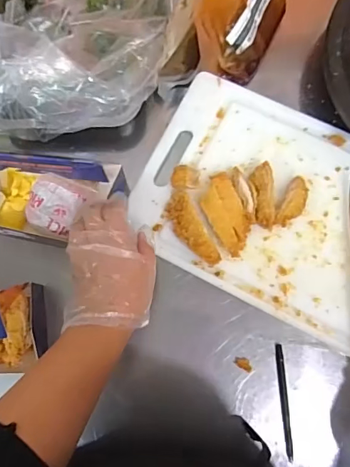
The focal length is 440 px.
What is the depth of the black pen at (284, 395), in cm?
52.3
